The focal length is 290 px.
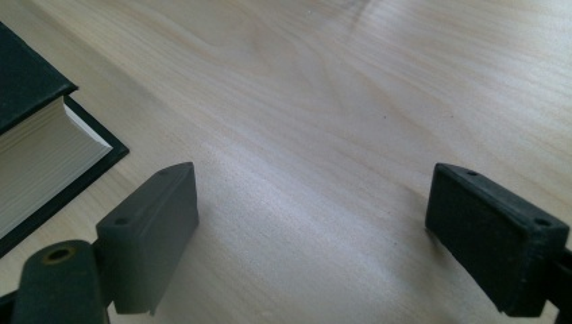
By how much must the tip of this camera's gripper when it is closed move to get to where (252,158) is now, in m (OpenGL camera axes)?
(-0.021, 0.008, -0.001)

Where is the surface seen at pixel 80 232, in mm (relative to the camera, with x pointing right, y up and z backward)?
(-71, -25, -101)

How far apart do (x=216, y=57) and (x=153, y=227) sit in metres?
0.099

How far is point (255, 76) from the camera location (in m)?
0.133

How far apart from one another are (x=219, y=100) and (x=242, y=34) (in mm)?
43

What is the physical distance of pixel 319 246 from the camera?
9.8 centimetres

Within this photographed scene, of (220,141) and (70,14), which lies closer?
(220,141)

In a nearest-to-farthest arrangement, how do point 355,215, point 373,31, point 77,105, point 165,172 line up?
point 165,172 < point 355,215 < point 77,105 < point 373,31

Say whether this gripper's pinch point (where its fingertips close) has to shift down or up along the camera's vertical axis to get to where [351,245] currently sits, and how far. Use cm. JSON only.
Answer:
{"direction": "down", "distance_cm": 2.1}

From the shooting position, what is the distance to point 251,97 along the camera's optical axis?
127mm

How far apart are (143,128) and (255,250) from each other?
0.069m

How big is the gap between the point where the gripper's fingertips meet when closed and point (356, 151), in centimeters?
2.2

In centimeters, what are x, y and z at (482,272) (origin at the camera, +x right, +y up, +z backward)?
(4.7, -2.6, -6.9)

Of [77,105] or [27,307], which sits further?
[77,105]

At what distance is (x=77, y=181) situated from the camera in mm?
108

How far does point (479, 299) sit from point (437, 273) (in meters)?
0.014

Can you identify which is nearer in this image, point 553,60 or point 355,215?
point 355,215

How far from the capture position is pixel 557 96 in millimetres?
127

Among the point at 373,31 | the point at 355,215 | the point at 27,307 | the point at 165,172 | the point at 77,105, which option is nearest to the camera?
the point at 27,307

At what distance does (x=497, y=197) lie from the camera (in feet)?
0.219

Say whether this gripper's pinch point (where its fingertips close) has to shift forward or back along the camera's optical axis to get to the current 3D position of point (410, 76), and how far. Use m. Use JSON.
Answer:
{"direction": "forward", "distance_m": 0.020}

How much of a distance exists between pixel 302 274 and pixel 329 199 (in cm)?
2.8

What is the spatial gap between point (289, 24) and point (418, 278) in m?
0.128

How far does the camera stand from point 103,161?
11.2cm

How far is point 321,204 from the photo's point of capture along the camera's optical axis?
0.105 meters

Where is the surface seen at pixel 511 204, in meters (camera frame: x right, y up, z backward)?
(0.050, -0.009, -0.064)

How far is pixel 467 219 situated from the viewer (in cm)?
7.3
